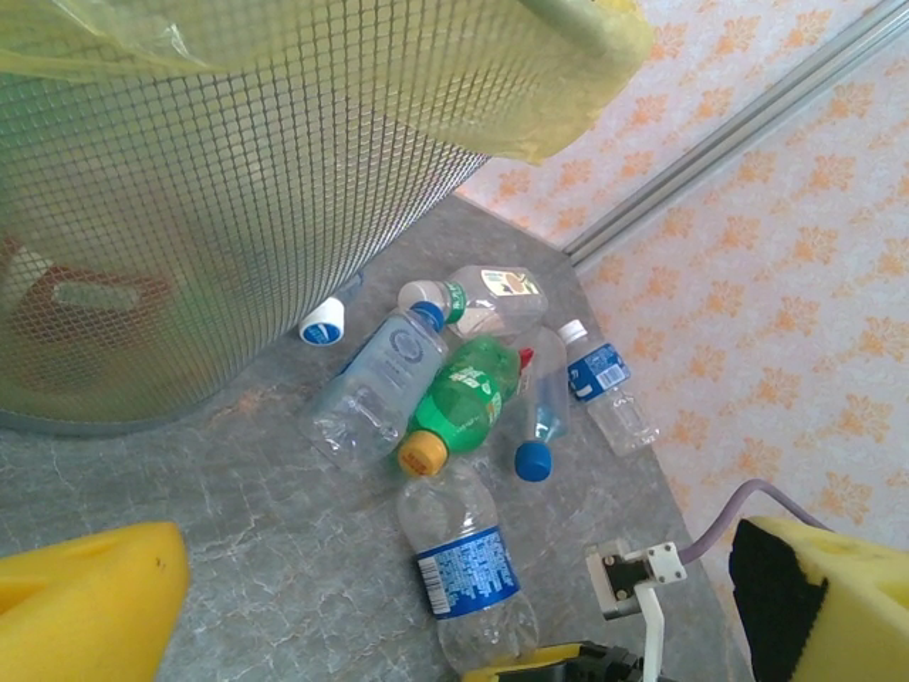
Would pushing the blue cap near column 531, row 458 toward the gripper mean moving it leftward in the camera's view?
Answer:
yes
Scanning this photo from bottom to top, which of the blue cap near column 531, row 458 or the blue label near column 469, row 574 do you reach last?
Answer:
the blue cap
